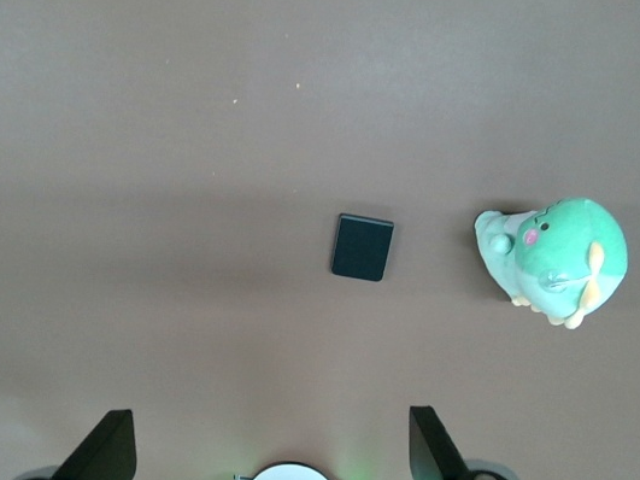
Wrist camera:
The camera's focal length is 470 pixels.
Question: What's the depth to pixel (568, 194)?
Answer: ~617 millimetres

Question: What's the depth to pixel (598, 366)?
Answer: ~674 millimetres

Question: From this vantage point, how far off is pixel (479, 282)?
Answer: ~649 millimetres

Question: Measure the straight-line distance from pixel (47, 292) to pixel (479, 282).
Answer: ~621 millimetres

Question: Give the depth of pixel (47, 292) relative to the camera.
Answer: ~668 millimetres

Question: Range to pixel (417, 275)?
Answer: ~649 millimetres

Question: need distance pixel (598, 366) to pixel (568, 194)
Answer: ~257 millimetres

